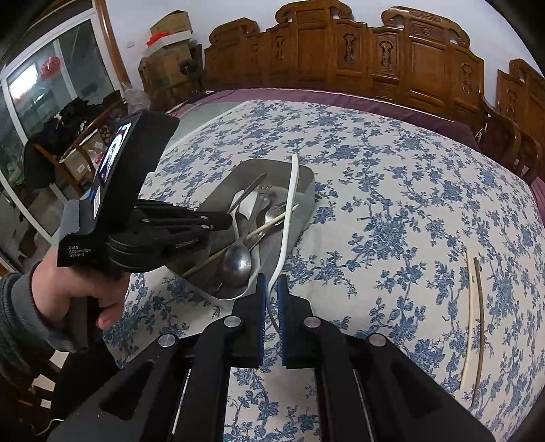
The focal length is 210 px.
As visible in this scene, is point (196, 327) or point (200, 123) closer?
point (196, 327)

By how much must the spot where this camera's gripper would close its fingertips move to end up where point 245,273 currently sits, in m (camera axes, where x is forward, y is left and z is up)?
(0.109, 0.031, -0.015)

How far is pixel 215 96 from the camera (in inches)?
53.13

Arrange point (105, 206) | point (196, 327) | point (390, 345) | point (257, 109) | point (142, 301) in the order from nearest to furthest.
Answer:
point (390, 345), point (105, 206), point (196, 327), point (142, 301), point (257, 109)

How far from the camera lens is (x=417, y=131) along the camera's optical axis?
42.1 cm

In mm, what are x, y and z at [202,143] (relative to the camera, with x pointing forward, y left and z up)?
(514, 186, 231)

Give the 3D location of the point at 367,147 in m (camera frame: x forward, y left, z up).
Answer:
(0.390, -0.205, 0.176)

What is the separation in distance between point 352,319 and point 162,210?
0.730 ft

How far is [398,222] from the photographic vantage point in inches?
10.26

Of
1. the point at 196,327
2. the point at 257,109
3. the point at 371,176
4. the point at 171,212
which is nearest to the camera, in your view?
the point at 171,212

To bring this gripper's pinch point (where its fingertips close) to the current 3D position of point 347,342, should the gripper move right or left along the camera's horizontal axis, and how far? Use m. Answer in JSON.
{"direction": "right", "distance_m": 0.028}

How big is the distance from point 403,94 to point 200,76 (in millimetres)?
1662

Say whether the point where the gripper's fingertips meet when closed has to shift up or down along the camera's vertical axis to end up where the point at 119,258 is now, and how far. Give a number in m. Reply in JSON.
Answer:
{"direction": "up", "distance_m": 0.019}

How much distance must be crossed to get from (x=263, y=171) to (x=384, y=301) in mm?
255

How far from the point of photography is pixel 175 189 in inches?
15.71

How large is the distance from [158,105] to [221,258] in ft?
5.809

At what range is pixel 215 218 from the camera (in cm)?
21.4

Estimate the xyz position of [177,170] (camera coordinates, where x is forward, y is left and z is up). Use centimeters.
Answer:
(45.2, 22.3, 14.1)

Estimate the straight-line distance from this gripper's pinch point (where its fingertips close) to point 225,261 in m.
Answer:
0.122

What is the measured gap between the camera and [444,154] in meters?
0.349

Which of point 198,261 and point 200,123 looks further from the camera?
point 200,123

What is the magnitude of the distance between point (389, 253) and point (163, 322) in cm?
30.0

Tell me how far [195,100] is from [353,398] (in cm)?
181.9

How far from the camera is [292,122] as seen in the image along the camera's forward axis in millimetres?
511

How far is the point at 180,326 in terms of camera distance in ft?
0.715

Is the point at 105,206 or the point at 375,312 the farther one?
the point at 375,312

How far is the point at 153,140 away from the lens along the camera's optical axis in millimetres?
106
